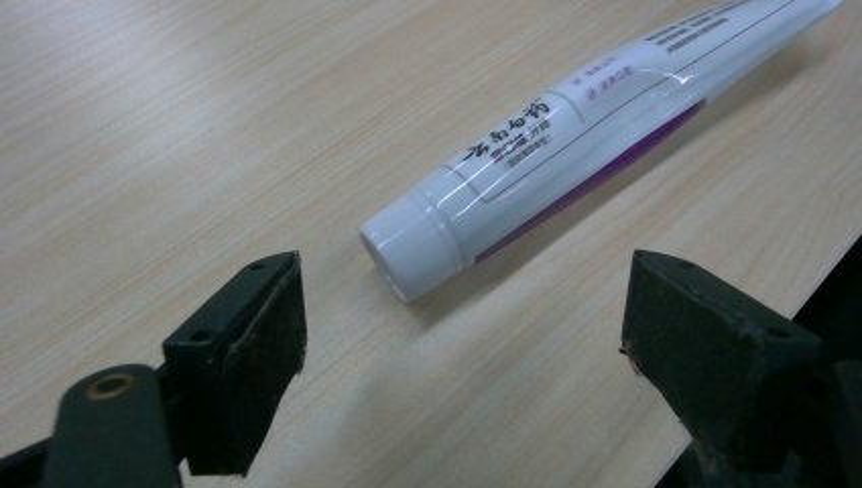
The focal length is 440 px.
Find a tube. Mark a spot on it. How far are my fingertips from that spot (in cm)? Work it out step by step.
Where the fingertips would meet: pixel (468, 273), depth ~ 11.4 cm
Tube: pixel (608, 112), depth ~ 13.9 cm
Ahead = object depth - fingertip depth = 13.9 - 11.4 = 2.5 cm
Right of the fingertips ~ 4.7 cm
Down from the fingertips ~ -4.9 cm
Distance = sqrt(ahead**2 + right**2 + down**2) = sqrt(2.5**2 + 4.7**2 + (-4.9)**2) = 7.2 cm
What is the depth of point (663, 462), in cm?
11.4
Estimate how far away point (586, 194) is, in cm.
14.4
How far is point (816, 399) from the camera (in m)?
0.060
